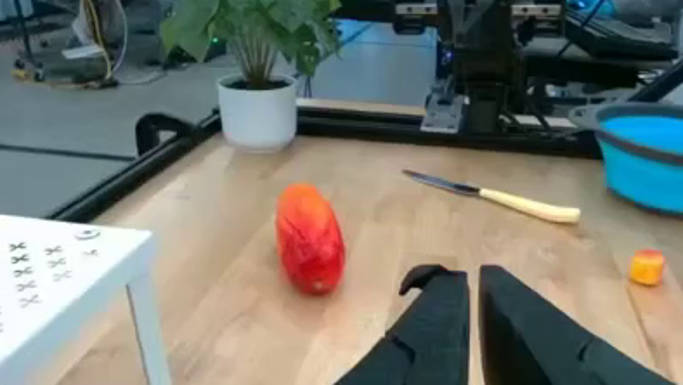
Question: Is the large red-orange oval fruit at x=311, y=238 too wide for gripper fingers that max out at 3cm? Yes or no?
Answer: yes

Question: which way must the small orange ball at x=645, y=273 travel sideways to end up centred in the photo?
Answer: left

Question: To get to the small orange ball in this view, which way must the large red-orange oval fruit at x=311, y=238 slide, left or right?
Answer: right

